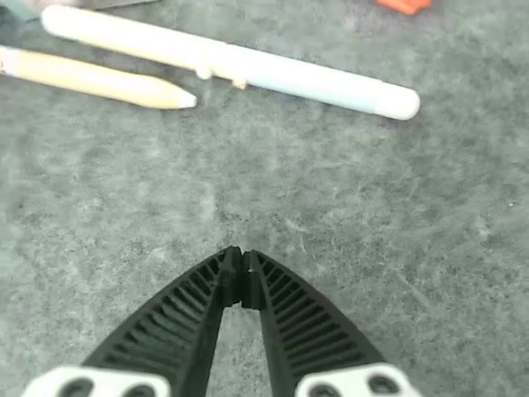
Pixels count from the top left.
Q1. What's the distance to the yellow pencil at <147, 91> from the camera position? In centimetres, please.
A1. About 14 centimetres from the camera.

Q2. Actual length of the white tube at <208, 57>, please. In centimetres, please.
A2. That's around 15 centimetres.

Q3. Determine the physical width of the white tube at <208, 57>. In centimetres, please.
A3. Around 1 centimetre, I'd say.

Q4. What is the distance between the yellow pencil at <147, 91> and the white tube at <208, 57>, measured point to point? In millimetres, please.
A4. Around 26 millimetres, point to point.

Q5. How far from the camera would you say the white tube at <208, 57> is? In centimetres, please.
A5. I'd say 14 centimetres.

